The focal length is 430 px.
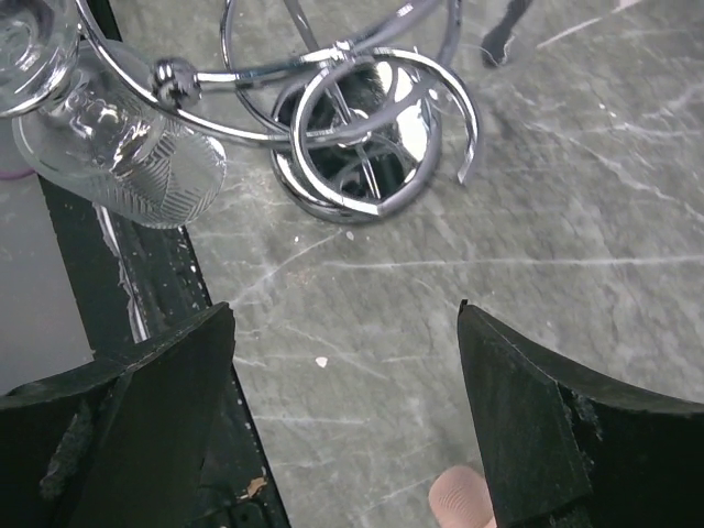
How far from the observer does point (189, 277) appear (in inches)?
14.92

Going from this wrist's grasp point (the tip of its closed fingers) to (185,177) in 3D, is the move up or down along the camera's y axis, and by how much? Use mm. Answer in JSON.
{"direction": "up", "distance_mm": 60}

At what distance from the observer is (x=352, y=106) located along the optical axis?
0.358 m

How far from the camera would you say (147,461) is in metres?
0.090

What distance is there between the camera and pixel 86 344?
1.260 feet

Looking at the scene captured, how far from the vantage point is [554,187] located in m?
0.343

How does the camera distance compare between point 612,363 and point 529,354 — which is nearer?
point 529,354

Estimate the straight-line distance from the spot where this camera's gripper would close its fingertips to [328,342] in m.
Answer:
0.214

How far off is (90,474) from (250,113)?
1.177 ft

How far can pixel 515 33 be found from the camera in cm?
36.0

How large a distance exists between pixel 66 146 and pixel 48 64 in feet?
0.129

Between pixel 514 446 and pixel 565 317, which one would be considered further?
pixel 565 317

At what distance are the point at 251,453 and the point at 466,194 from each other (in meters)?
0.277

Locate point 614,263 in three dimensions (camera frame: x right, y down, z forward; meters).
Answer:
(0.196, 0.001, 0.331)

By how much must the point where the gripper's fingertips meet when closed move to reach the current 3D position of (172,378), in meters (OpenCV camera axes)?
(-0.039, 0.009, -0.048)

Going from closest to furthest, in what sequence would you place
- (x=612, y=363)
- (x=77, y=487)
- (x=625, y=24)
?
(x=77, y=487) < (x=612, y=363) < (x=625, y=24)

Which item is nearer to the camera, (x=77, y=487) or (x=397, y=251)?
(x=77, y=487)

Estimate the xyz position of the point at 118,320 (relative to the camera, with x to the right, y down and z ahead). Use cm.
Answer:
(-21.5, 5.2, 38.1)

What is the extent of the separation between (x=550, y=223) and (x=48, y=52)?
32.5cm

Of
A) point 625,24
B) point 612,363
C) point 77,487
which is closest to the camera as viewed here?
point 77,487

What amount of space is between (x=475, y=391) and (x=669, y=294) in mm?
281

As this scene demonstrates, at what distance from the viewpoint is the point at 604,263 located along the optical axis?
13.07 inches

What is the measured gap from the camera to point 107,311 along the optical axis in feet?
1.258

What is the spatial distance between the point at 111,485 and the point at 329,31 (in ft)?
1.291

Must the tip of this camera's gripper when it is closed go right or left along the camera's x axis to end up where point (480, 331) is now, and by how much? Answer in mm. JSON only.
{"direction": "right", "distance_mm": 39}

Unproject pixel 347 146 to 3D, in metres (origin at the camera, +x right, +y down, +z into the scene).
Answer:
(-0.011, -0.094, 0.354)

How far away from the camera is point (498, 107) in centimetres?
35.6
